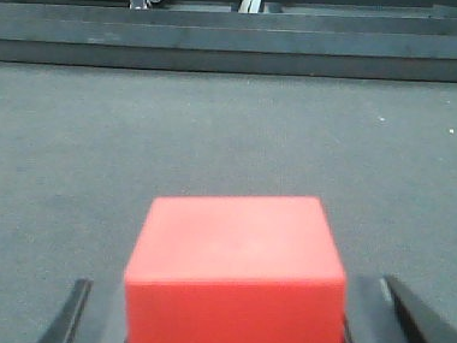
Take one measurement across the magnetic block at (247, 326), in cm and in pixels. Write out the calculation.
Actual span ≈ 3.3 cm
Opposite edges: (126, 326), (344, 326)
Apparent span = 344 - 126 = 218 px
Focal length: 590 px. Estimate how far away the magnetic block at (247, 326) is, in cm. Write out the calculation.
Distance = focal length × actual span / apparent span = 590 × 3.3 / 218 = 8.9 cm
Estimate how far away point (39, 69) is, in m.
1.02
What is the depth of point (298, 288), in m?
0.09
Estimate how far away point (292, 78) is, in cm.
99.3
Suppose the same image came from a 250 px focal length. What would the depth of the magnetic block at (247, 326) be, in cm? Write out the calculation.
Distance = focal length × actual span / apparent span = 250 × 3.3 / 218 = 3.8 cm
